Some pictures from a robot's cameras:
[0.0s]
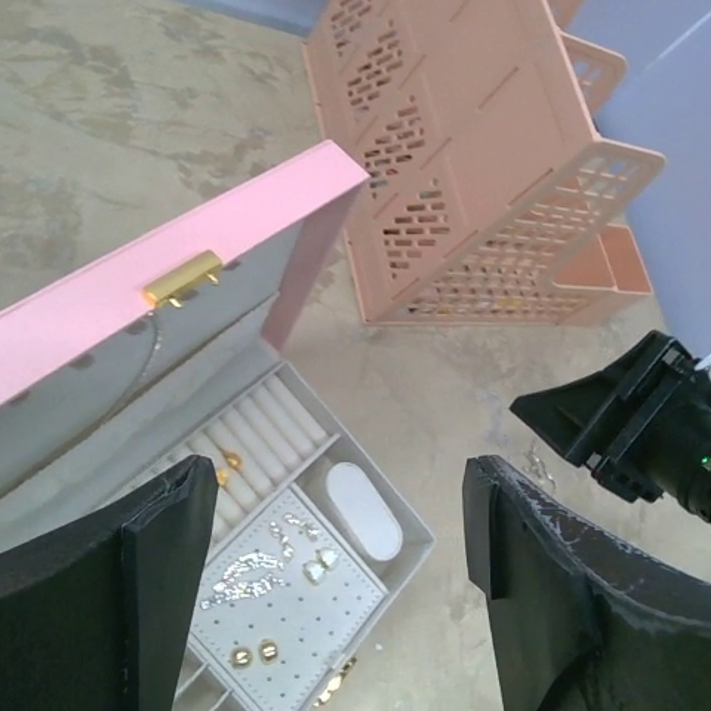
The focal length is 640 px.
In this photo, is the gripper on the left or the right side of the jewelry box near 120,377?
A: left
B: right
B
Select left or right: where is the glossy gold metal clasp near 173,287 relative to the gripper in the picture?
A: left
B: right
A
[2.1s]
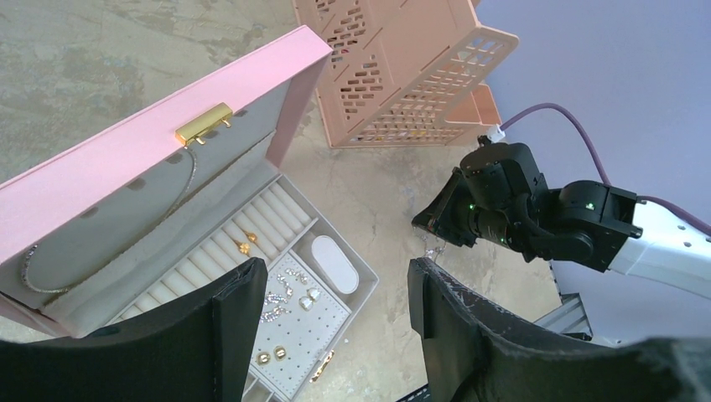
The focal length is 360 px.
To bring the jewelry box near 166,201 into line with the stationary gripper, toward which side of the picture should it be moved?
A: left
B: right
B
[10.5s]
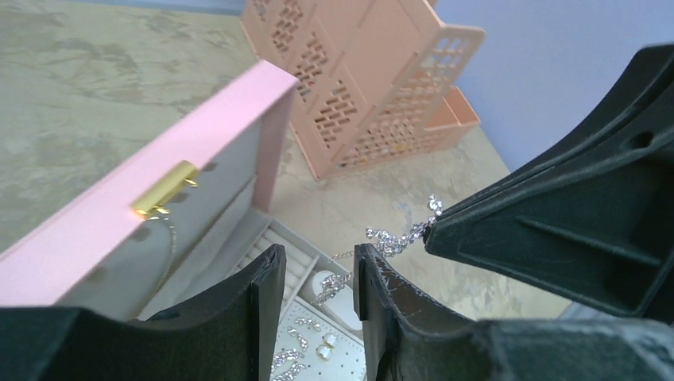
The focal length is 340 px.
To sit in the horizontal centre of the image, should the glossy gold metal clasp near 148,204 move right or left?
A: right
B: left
A
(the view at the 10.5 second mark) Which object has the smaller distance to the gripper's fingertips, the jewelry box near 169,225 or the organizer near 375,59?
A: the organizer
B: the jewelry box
B
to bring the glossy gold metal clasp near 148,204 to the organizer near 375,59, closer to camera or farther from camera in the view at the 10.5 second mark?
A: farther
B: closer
A
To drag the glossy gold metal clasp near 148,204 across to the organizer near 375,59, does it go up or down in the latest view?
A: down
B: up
B
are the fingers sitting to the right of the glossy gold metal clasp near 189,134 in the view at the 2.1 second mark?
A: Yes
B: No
A
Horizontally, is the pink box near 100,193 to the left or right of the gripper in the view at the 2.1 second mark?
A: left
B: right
A
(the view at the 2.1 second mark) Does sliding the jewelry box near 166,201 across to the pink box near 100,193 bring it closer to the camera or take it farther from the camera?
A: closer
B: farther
A
